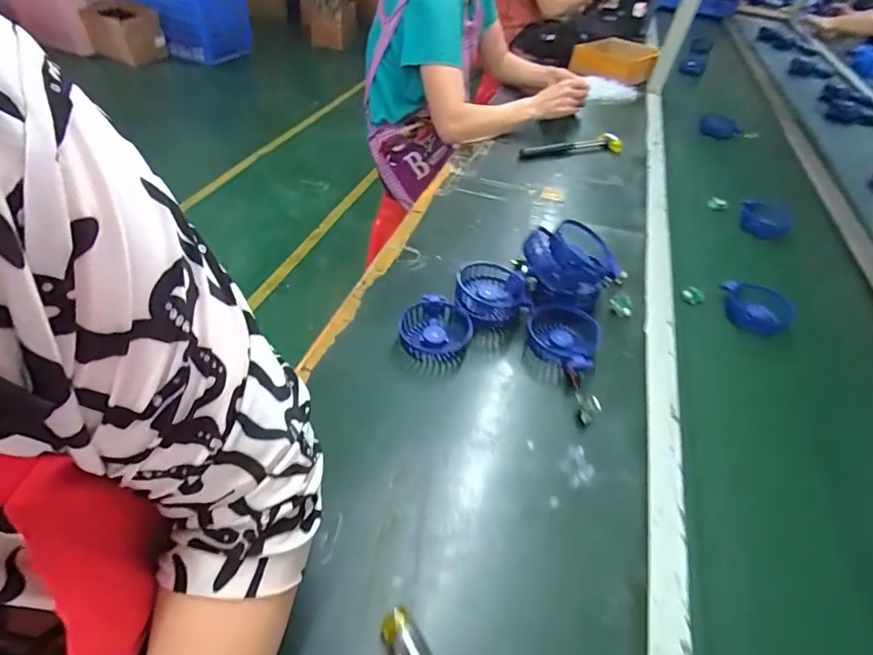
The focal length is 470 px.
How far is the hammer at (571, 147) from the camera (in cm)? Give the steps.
Edge pixels: (520, 150), (622, 142)
True size parallel to the image plane ≈ 22.7 cm
Size in the image = √((622 - 520)² + (150 - 142)²) = 102 px
Distance from the camera = focal length × true size / size in the image = 470 × 22.7 / 102 = 104.6 cm
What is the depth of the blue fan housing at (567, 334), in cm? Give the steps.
Edge pixels: (525, 338), (600, 338)
True size parallel to the image plane ≈ 9.5 cm
Size in the image = 600 - 525 = 75 px
Distance from the camera = focal length × true size / size in the image = 470 × 9.5 / 75 = 59.5 cm
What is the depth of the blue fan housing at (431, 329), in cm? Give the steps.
Edge pixels: (398, 329), (473, 329)
True size parallel to the image plane ≈ 9.7 cm
Size in the image = 473 - 398 = 75 px
Distance from the camera = focal length × true size / size in the image = 470 × 9.7 / 75 = 60.8 cm
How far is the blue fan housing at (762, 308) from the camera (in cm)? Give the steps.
Edge pixels: (723, 301), (794, 316)
True size parallel to the image plane ≈ 11.0 cm
Size in the image = √((794 - 723)² + (316 - 301)²) = 73 px
Distance from the camera = focal length × true size / size in the image = 470 × 11.0 / 73 = 70.8 cm
